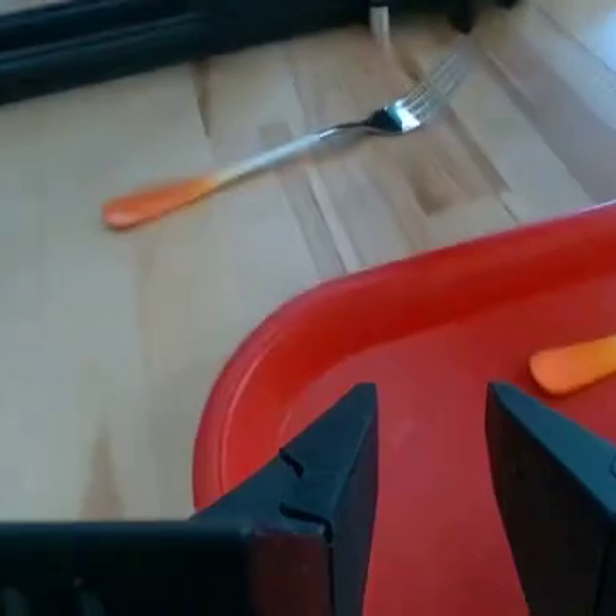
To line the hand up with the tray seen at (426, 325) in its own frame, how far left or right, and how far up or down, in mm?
Right 6 mm, then down 27 mm.
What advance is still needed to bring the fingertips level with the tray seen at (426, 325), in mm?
Around 107 mm.
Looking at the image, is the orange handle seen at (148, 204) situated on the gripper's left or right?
Left.
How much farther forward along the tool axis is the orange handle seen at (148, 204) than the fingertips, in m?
Around 0.183 m.
